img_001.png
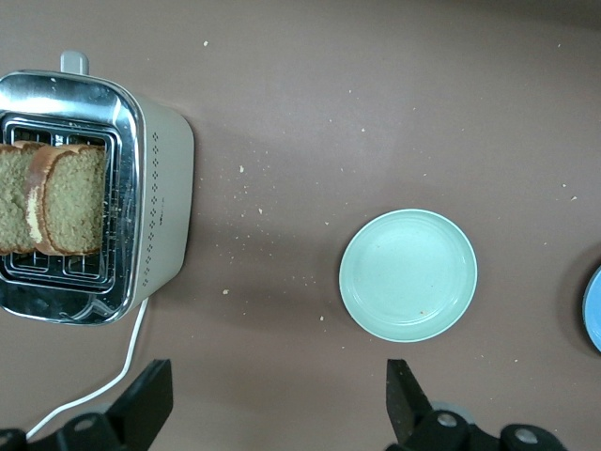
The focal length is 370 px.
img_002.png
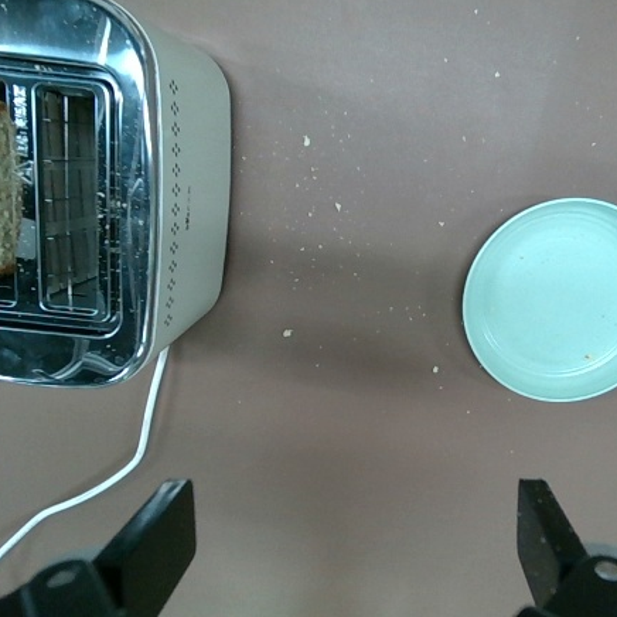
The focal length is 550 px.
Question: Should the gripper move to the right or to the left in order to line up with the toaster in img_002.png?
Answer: Left.

